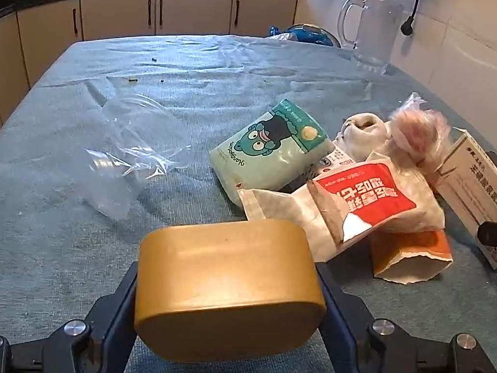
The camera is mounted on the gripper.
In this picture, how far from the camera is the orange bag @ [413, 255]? ~15.3 centimetres.
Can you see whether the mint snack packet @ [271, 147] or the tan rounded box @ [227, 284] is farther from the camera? The mint snack packet.
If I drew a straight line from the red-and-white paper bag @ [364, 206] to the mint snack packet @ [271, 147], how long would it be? ~7.5 centimetres.
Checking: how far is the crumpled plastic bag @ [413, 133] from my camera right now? ~15.6 centimetres.
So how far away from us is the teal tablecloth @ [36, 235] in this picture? ~16.7 centimetres.
